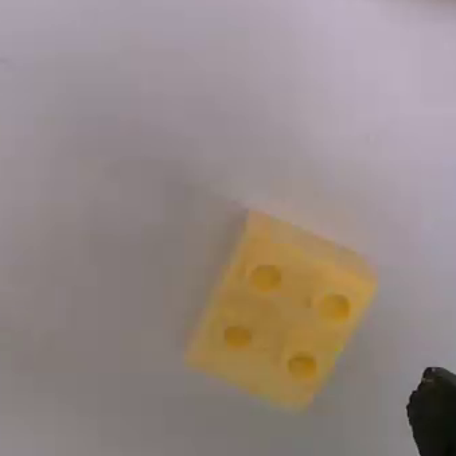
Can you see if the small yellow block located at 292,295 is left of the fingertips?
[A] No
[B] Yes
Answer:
A
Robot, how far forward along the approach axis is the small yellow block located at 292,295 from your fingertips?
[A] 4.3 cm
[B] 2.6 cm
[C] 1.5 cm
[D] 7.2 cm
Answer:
A
